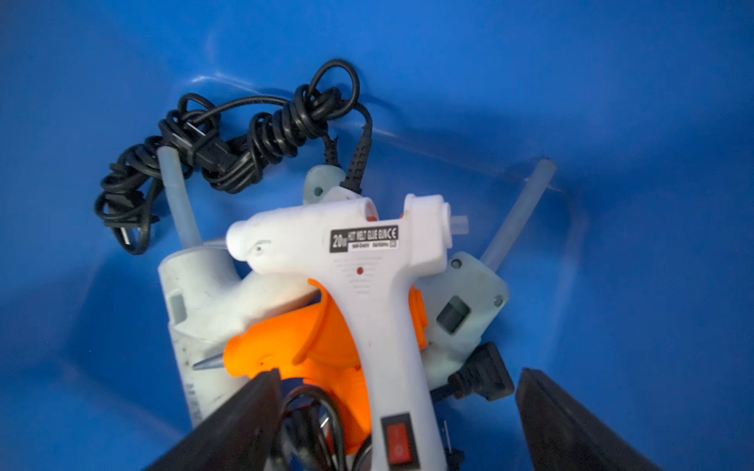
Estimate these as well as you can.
Query: is it lined up with the big white glue gun within 2 centimeters or not
Result: no
Query: how far left-right is the blue storage box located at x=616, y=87 relative to the hand
Answer in centimetres.
Result: right: 9.1 centimeters
Query: how far ahead along the gripper direction is the big white glue gun
Answer in centimetres.
Result: 2.4 centimeters
